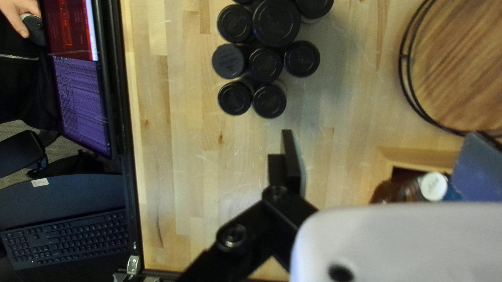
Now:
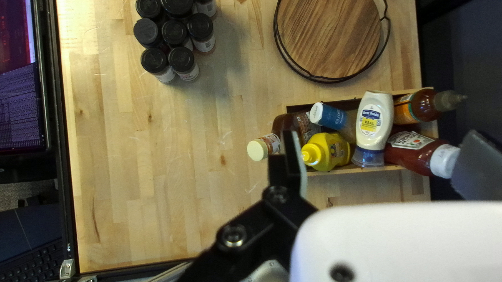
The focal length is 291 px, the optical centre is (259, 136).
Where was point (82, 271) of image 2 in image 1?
[146, 267]
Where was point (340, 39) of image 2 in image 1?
[498, 76]
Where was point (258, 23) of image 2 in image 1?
[379, 34]
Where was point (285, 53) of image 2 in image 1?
[408, 87]
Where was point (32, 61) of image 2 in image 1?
[94, 58]
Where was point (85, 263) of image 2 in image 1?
[149, 261]
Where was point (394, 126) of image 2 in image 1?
out of view
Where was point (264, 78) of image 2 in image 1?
[369, 110]
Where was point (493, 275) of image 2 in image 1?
on the gripper
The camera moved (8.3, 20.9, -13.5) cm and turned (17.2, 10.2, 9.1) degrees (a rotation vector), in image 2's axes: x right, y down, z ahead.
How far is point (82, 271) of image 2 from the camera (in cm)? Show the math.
In image 1: (146, 267)
Lens distortion: small
Corrected for the turn = (146, 267) rotated by (-17.2, -10.2, -9.1) degrees = (83, 444)
Disparity in y = 444 - 271 = 173 px
Pixels from centre = 444 - 136 = 308 px
Depth = (focal length * move down - pixels from centre * move ahead) / disparity = (291 * 20.9 - 308 * (-13.5)) / 173 = (6081.9 - (-4158)) / 173 = 10239.9 / 173 = 59.2 cm
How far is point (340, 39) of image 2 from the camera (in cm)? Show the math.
In image 1: (498, 76)
Lens distortion: small
Corrected for the turn = (498, 76) rotated by (-17.2, -10.2, -9.1) degrees = (412, 138)
Disparity in y = 138 - 39 = 99 px
Pixels from centre = 138 - 136 = 2 px
Depth = (focal length * move down - pixels from centre * move ahead) / disparity = (291 * 20.9 - 2 * (-13.5)) / 99 = (6081.9 - (-27)) / 99 = 6108.9 / 99 = 61.7 cm
